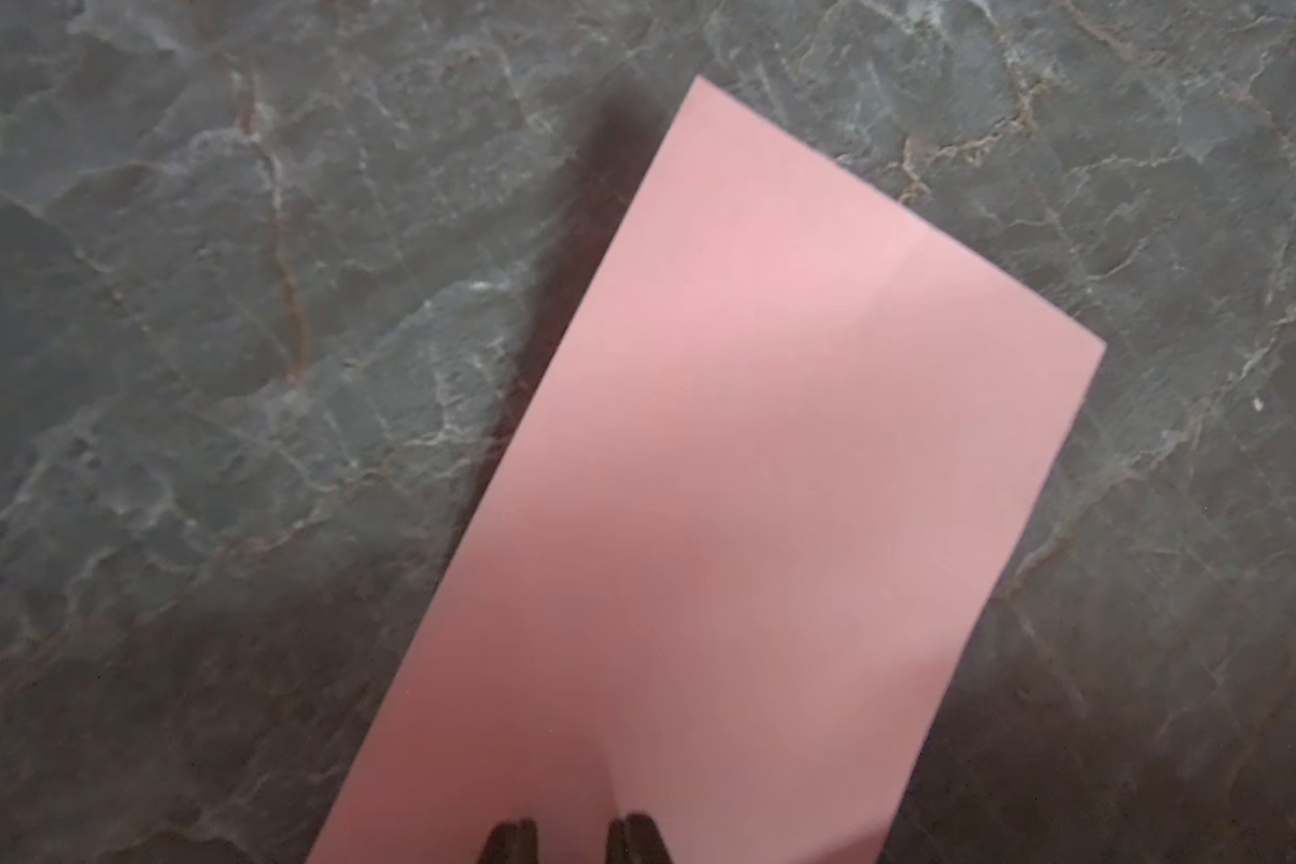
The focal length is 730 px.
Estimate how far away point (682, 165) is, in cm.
10.8
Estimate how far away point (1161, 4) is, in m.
0.153
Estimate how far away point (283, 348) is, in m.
0.099
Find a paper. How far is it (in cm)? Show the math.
Location: (749, 521)
Edges: (441, 585), (892, 814)
Apparent size = √((892 - 441)² + (814 - 585)²) = 506 px
True size ≈ 7.7 cm
Depth = focal length · true size / apparent size = 730 · 7.7 / 506 = 11.1 cm
